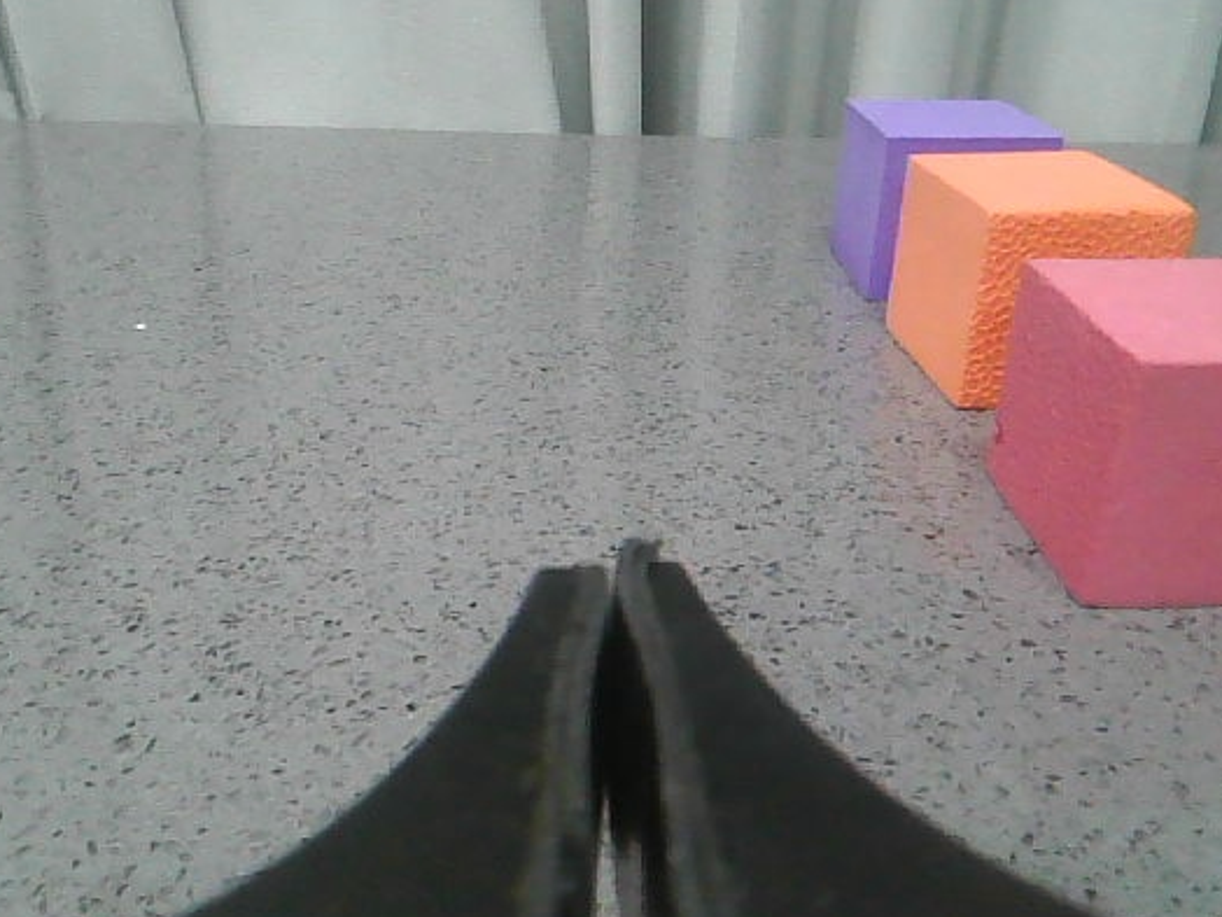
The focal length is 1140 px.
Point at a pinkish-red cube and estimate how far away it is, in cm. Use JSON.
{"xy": [1171, 451], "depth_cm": 23.1}
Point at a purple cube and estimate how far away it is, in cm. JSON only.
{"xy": [887, 129], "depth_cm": 39.4}
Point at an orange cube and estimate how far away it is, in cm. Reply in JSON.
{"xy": [994, 211], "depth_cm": 31.0}
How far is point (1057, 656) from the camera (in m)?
0.233
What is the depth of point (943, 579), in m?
0.256
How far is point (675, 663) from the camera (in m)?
0.095
